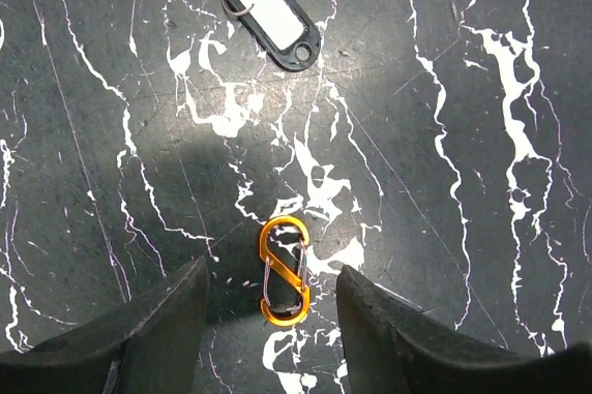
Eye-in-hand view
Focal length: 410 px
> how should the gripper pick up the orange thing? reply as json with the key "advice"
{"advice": "close the fingers gently on its two sides and lift it straight up"}
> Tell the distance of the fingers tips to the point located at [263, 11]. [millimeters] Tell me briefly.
approx 104 millimeters
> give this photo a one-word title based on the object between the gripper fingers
carabiner
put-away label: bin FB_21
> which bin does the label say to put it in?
bin FB_21
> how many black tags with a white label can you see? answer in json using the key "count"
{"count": 1}
